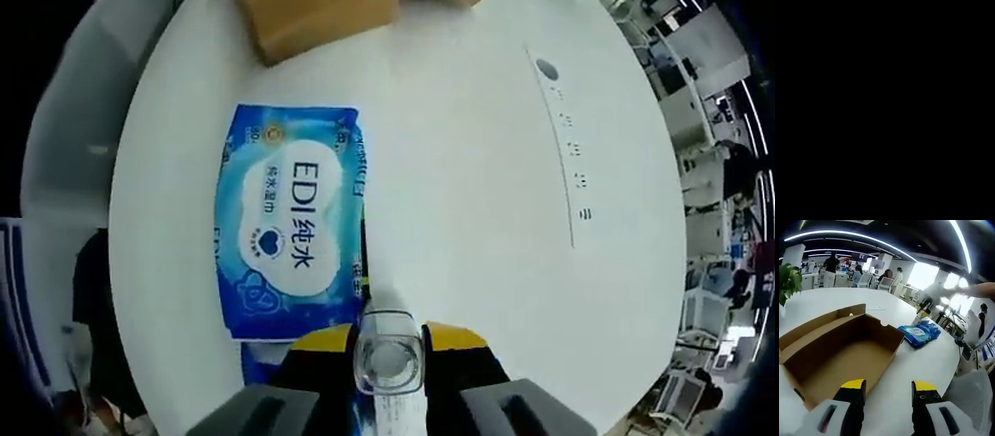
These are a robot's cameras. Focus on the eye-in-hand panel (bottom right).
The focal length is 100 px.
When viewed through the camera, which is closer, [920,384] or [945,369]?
[920,384]

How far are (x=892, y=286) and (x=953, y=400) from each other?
3570 mm

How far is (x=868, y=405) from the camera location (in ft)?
0.517

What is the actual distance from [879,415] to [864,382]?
138 millimetres

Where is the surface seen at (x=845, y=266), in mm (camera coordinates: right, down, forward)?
(-2364, -3576, 4217)

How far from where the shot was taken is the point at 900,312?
0.696 m

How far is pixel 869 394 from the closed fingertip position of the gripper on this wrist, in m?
0.120

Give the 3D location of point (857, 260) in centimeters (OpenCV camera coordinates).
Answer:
(-94.4, -217.3, 233.7)

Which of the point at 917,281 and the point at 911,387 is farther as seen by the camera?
the point at 917,281

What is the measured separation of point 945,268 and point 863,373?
4931 millimetres

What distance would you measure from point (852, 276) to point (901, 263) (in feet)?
11.621

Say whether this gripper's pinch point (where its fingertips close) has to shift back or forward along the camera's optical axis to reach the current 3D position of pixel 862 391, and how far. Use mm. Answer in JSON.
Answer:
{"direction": "back", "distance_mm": 43}

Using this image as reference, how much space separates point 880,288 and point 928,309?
273.9 cm

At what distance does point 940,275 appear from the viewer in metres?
3.390

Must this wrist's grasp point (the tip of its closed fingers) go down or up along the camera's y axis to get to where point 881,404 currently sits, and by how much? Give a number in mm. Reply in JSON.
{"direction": "down", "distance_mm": 114}

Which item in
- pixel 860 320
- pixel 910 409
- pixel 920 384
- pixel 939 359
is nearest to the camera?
pixel 920 384

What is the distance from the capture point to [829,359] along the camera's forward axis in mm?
219

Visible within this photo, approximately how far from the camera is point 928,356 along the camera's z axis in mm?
364

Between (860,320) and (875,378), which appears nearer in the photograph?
(875,378)

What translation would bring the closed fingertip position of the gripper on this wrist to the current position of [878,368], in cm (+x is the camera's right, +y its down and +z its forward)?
(-2.5, 5.2, 12.9)

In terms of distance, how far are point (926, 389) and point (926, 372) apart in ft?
0.817

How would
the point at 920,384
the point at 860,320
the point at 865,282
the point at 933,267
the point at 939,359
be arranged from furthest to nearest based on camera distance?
the point at 933,267
the point at 865,282
the point at 939,359
the point at 860,320
the point at 920,384

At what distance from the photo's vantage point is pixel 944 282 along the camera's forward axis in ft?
11.027

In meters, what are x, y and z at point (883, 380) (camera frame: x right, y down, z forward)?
(-0.010, 0.139, 0.227)

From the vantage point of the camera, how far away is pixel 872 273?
309.8 centimetres

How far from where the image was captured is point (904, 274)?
4.468 meters

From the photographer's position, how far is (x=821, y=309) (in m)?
0.418
